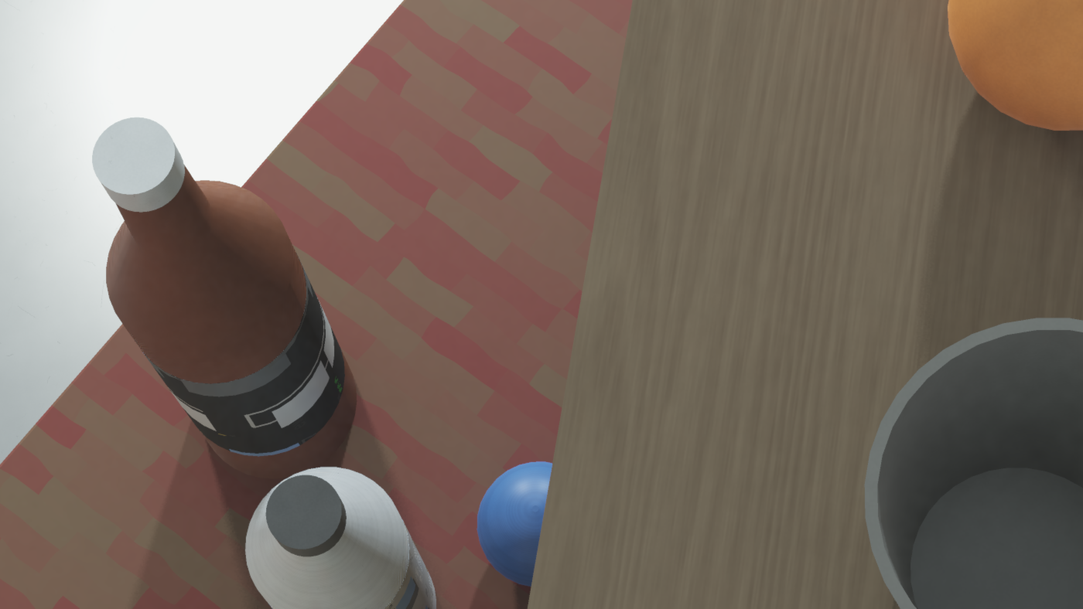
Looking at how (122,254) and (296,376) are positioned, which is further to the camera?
(296,376)

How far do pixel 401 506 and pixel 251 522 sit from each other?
5.46 inches

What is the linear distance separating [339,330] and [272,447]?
3.58 inches

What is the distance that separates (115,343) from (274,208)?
0.102 m

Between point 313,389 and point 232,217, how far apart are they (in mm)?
141

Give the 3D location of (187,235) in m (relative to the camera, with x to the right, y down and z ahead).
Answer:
(-0.133, -0.026, 0.883)

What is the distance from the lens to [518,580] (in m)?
1.055

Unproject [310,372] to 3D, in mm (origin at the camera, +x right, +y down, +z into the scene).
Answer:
(-100, 29, 1018)

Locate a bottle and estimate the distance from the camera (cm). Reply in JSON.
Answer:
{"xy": [334, 546], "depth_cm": 93.6}

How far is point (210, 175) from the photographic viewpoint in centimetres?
184.2

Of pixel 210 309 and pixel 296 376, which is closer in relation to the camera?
pixel 210 309

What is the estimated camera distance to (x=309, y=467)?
1.107 meters

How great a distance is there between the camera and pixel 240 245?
3.002 ft

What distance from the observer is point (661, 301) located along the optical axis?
0.654m

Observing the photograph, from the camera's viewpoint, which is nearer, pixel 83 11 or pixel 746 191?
pixel 746 191

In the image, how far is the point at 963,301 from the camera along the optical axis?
0.648 meters

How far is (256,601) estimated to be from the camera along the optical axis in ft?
3.584

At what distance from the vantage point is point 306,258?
45.18 inches
